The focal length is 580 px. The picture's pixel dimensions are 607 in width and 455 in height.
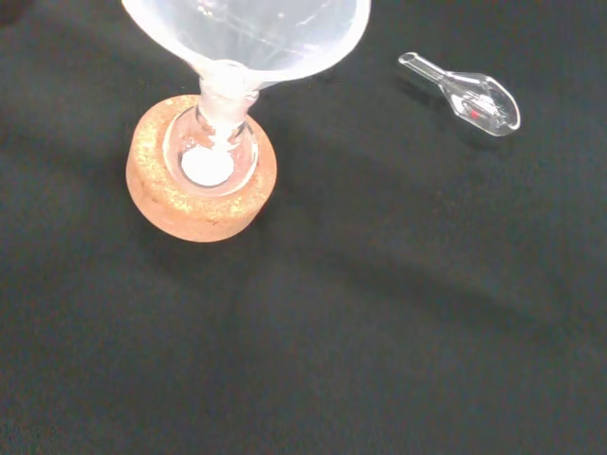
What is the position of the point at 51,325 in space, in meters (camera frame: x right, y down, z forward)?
(-0.119, 0.046, 0.273)

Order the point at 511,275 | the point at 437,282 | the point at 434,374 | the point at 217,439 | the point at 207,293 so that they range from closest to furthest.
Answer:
the point at 217,439 → the point at 207,293 → the point at 434,374 → the point at 437,282 → the point at 511,275

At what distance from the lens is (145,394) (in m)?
0.28

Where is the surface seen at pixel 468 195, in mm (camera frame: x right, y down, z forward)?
(118, -24, 422)

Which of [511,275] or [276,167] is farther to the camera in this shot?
[511,275]

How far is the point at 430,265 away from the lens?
0.38 metres

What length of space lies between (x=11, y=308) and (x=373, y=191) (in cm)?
22.4

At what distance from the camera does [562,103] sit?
51.7 cm

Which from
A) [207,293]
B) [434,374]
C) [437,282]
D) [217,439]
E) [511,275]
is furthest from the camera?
[511,275]

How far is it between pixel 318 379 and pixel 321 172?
0.13 meters

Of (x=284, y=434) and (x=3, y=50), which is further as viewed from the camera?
(x=3, y=50)

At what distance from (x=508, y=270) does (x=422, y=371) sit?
0.11 metres

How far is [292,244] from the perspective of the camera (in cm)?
34.5

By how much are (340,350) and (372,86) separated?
20.2 centimetres

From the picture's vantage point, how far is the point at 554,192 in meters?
0.46

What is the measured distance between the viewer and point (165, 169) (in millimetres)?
298

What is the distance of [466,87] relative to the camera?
448 mm

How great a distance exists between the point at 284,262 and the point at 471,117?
213 mm

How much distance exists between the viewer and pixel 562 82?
53.0cm

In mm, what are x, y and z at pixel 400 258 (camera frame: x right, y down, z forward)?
(61, 19, 374)

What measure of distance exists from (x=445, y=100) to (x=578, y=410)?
241mm

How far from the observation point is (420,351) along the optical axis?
0.35m
